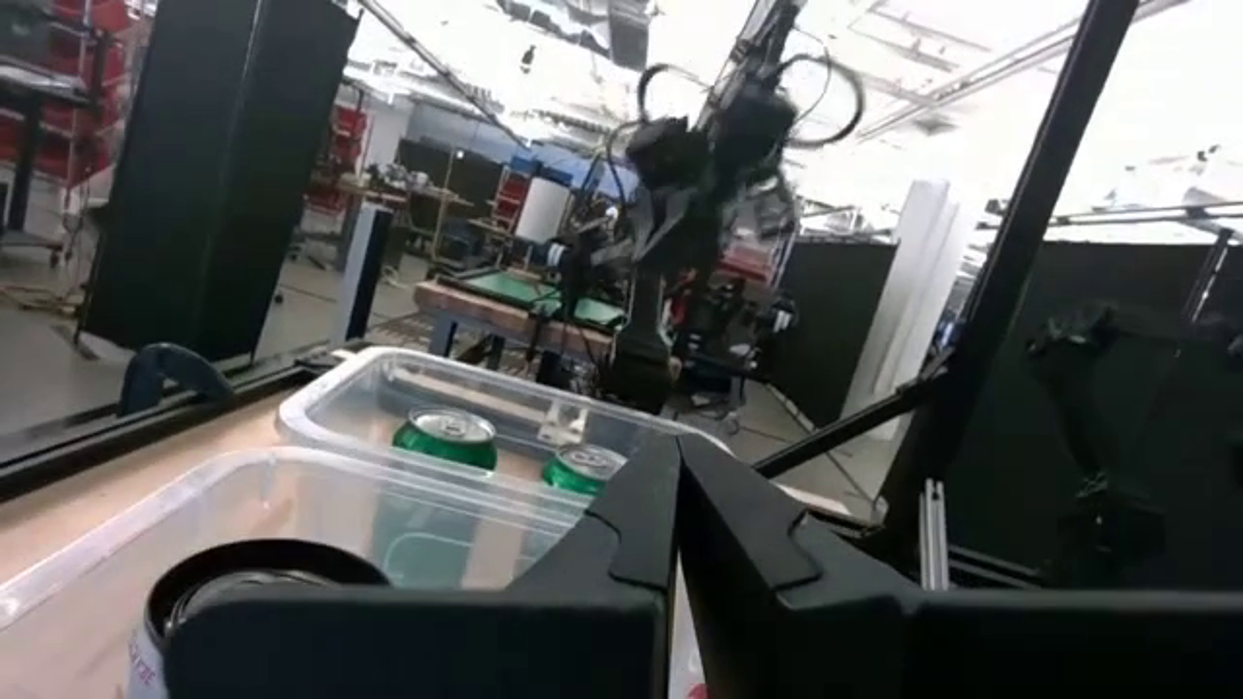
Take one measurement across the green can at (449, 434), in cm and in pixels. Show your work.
True size ≈ 5.1 cm
Endpoints: (404, 423), (493, 445)
Apparent size = √((493 − 404)² + (445 − 423)²) = 92 px
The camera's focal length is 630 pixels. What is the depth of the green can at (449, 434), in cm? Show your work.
Depth = focal length × true size / apparent size = 630 × 5.1 / 92 = 34.9 cm
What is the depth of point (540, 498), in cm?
27.2
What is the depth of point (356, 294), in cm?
328.6
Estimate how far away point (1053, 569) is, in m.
0.796
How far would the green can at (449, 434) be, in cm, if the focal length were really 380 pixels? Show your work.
Depth = focal length × true size / apparent size = 380 × 5.1 / 92 = 21.1 cm
